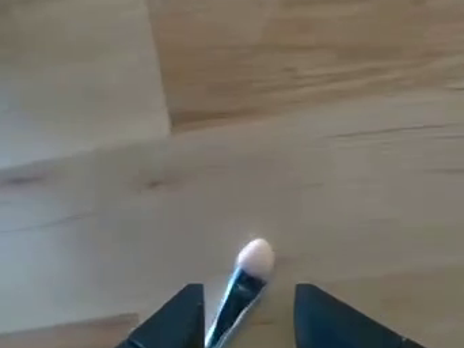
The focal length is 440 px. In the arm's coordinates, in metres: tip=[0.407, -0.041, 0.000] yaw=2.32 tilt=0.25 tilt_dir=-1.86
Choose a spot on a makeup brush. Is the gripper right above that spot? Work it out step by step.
Makeup brush: at (255, 258)
Where the gripper would land: (257, 294)
Offset right in the image ≈ -0.001 m
Offset up in the image ≈ 0.009 m
Image right, in the arm's axes = (cos(yaw), sin(yaw)) = (cos(2.32), sin(2.32)) = (-0.681, 0.732)
Image up, in the arm's axes = (-sin(yaw), cos(yaw)) = (-0.732, -0.681)
Move = offset right · image right + offset up · image up = -0.001 · (-0.681, 0.732) + 0.009 · (-0.732, -0.681) = (-0.006, -0.007) m
Goal = tip + move = (0.407, -0.041) + (-0.006, -0.007) = (0.401, -0.048) m
Distance to move = √((-0.006)² + (-0.007)²) = 0.009 m
Lined up (within 0.02 m)? 0.009 < 0.02, so yes
